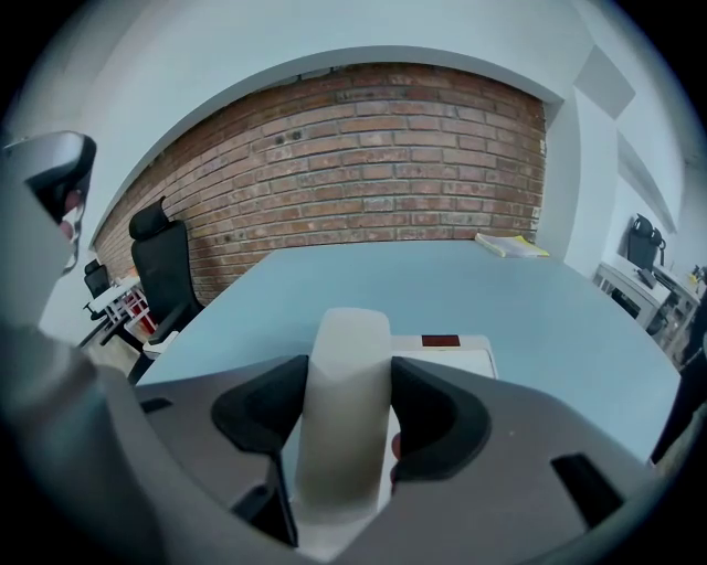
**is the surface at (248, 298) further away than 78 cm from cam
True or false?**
False

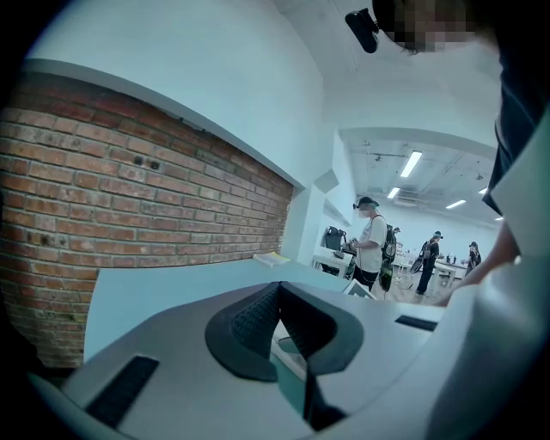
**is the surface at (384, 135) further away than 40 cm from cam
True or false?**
True

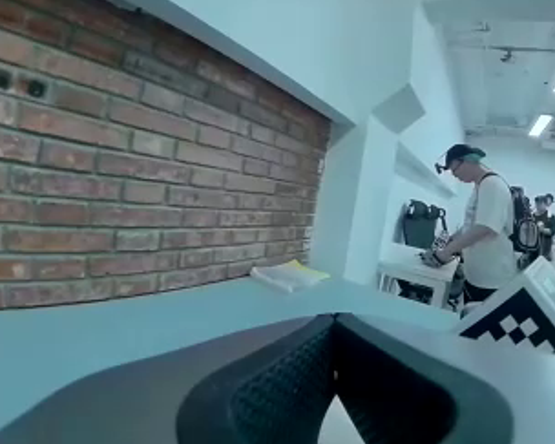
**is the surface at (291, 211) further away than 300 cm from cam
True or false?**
False

